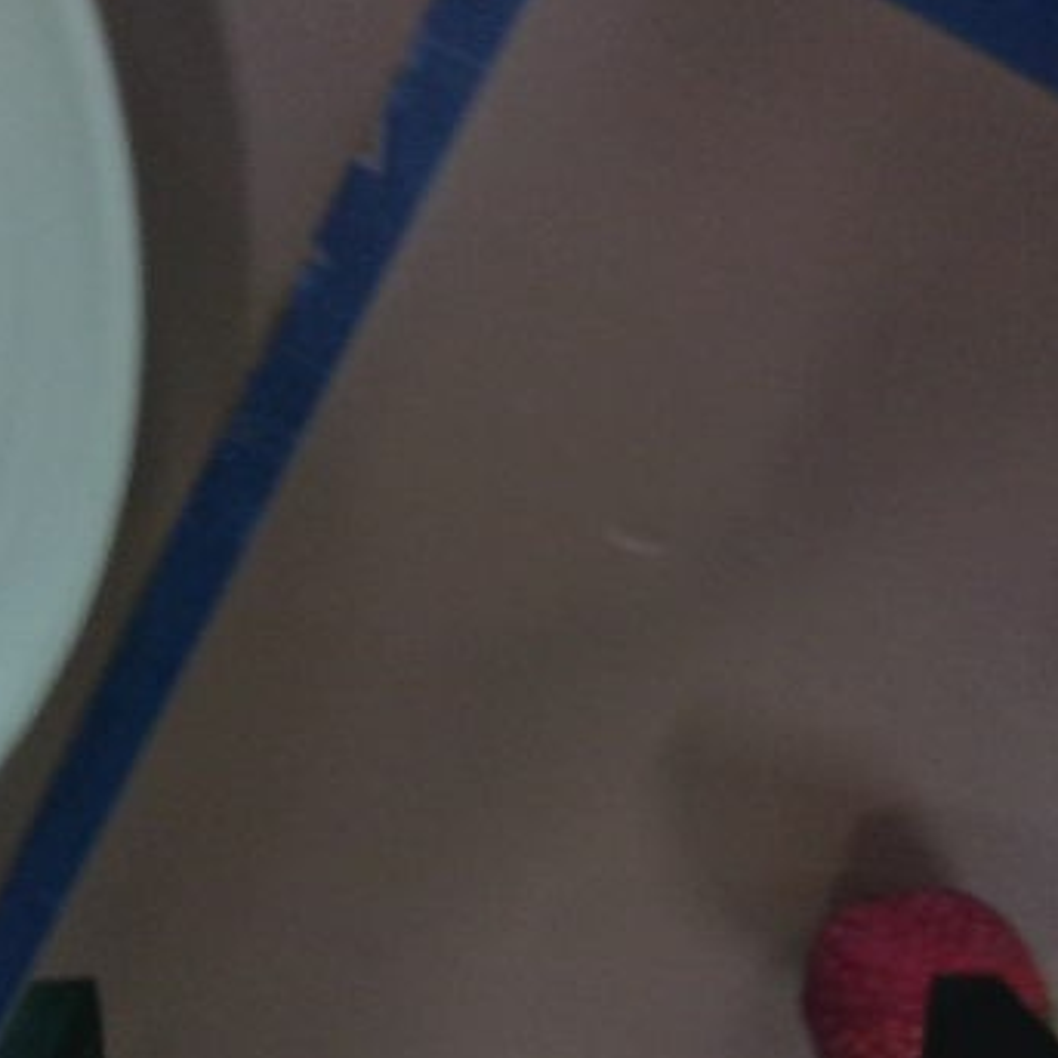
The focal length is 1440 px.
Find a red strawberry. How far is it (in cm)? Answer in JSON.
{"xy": [877, 963], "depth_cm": 18.5}
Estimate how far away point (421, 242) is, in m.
0.171
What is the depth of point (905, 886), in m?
0.208
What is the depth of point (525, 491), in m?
0.184
